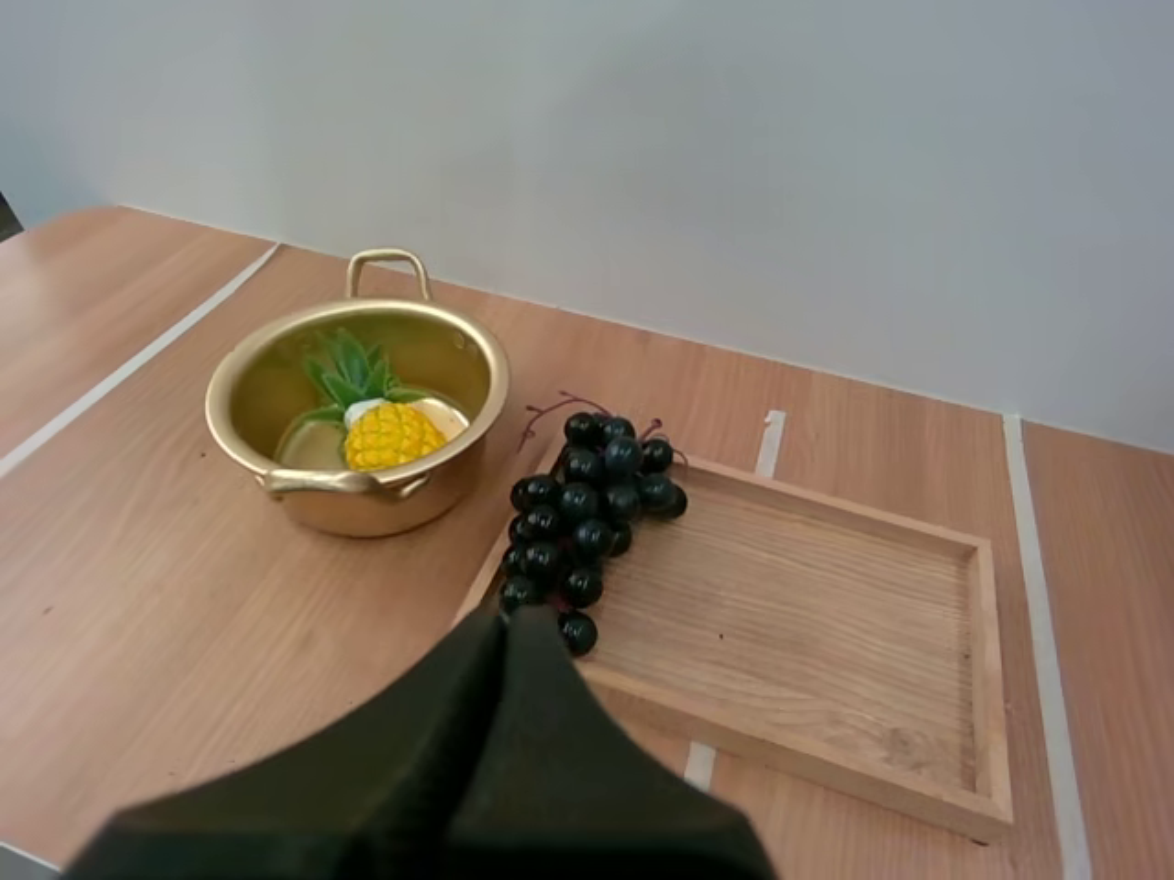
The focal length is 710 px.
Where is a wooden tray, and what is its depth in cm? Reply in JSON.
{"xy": [808, 626], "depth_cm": 37.5}
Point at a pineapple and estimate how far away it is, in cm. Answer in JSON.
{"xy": [395, 435], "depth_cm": 39.3}
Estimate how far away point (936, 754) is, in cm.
33.0
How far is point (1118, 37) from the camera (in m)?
0.35
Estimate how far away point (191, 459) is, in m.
0.45
